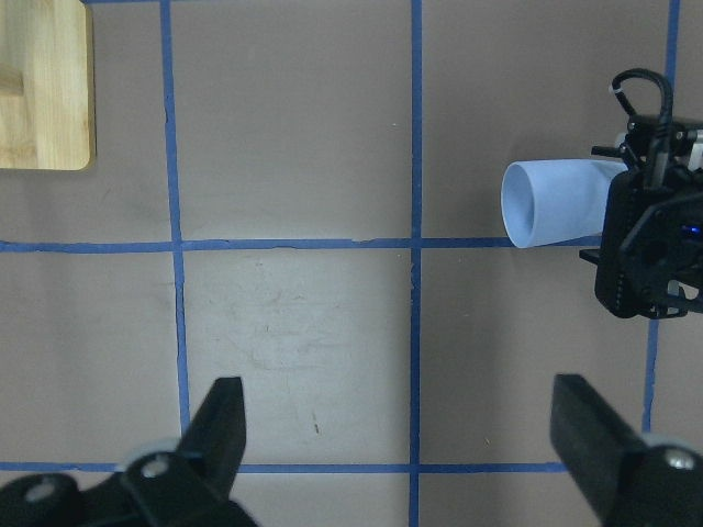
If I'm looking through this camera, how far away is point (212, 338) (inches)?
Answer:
20.4 inches
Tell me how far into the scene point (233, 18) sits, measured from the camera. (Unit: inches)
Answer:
19.6 inches
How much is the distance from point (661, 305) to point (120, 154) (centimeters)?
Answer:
48.2 centimeters
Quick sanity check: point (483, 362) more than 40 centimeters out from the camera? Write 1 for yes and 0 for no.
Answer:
1
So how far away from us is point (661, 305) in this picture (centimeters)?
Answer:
29.2 centimeters
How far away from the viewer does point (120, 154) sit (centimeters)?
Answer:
50.8 centimeters
